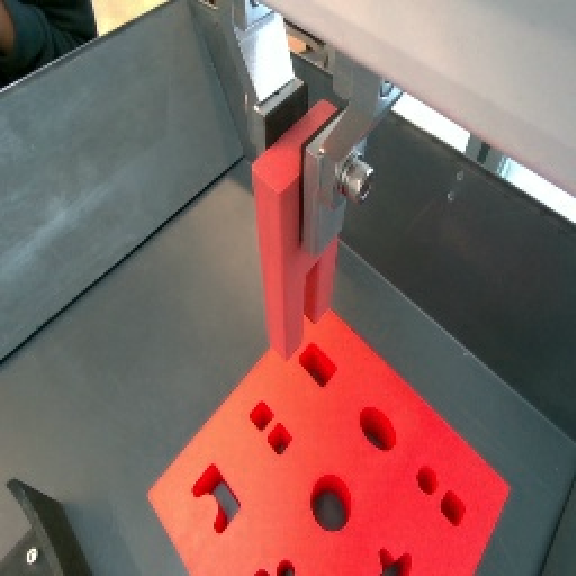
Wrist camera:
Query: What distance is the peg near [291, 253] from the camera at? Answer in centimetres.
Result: Looks like 14.2 centimetres.
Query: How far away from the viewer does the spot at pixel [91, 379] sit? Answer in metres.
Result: Its depth is about 0.421 metres.
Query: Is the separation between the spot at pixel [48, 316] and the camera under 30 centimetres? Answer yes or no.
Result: No
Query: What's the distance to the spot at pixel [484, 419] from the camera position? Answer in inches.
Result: The spot at pixel [484, 419] sits about 15.1 inches away.
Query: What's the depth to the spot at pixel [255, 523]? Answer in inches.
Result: About 11.8 inches.
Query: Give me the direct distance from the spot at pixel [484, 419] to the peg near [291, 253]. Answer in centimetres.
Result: They're about 34.6 centimetres apart.
